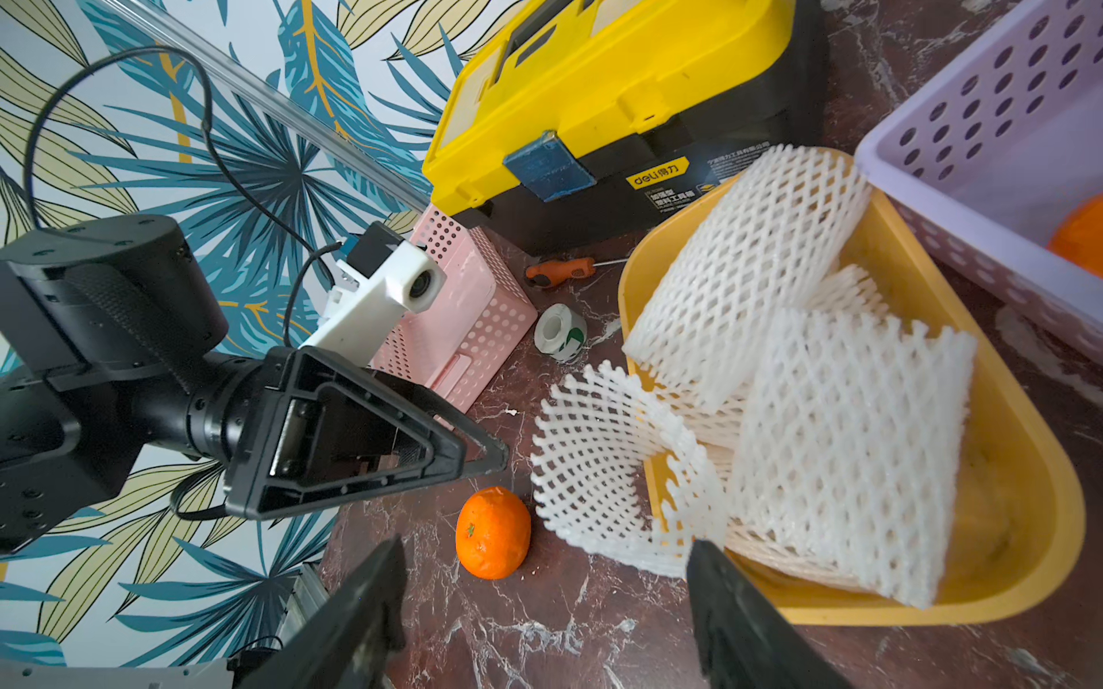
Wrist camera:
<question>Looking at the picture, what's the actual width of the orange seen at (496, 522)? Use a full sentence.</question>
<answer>A grasp on the orange seen at (496, 522) requires a jaw opening of about 2.8 inches.</answer>
